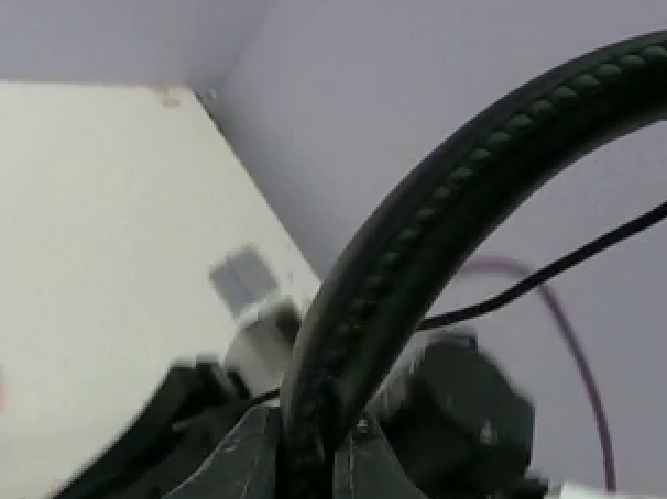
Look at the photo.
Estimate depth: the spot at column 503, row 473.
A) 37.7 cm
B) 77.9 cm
A

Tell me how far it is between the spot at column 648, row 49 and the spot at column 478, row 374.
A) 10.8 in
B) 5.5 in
A

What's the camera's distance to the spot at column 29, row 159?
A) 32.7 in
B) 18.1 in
A

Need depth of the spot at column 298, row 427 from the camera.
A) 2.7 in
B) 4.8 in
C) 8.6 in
B

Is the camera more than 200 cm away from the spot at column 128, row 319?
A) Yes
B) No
B

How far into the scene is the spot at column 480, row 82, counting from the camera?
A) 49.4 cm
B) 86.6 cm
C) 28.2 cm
B

